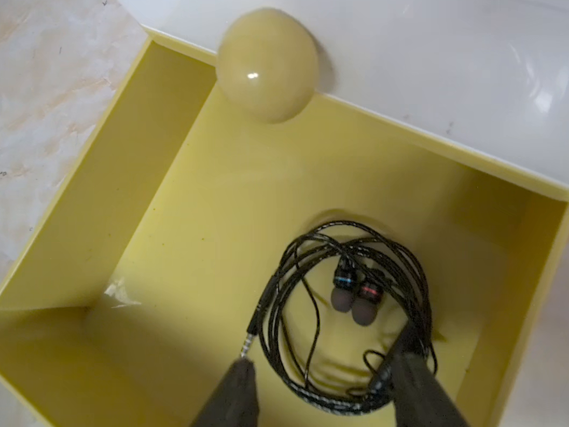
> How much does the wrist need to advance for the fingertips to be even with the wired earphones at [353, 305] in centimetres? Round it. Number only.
6
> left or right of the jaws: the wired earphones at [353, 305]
right
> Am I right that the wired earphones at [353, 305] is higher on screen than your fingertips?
yes
